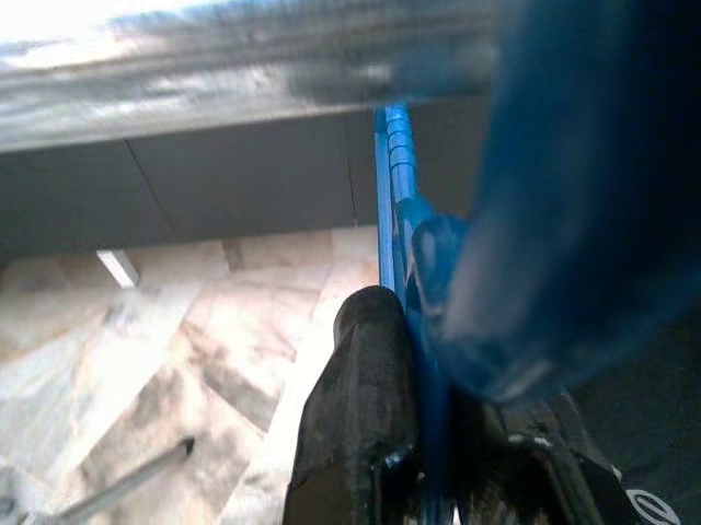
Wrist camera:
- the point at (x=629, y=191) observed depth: 6.4 centimetres.
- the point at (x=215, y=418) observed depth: 92.2 centimetres.
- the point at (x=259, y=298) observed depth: 114.7 centimetres.
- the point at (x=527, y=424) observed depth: 6.5 centimetres.
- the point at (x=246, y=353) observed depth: 102.7 centimetres.
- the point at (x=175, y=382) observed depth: 99.3 centimetres.
